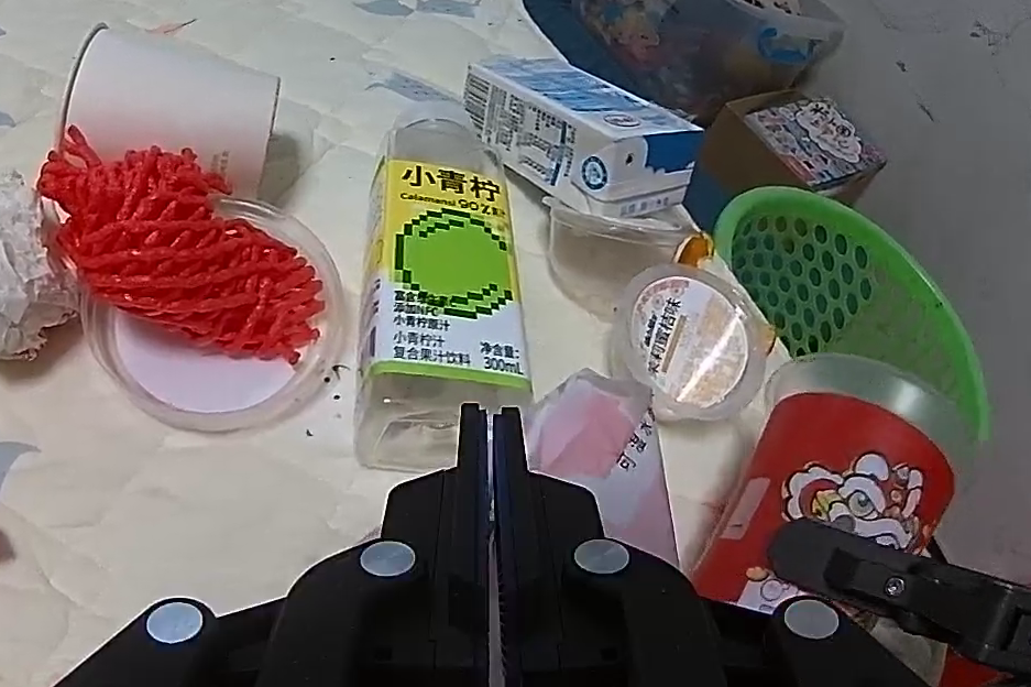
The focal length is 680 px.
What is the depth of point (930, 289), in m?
0.48
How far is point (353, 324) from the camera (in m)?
0.25
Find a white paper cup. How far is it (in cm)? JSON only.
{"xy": [174, 101], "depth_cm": 22.8}
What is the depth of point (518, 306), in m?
0.23
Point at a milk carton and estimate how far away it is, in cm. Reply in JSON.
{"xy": [580, 144], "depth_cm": 28.3}
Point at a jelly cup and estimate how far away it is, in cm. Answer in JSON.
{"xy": [689, 344], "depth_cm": 26.7}
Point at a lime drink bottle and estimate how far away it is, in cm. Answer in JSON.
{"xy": [447, 276], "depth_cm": 22.7}
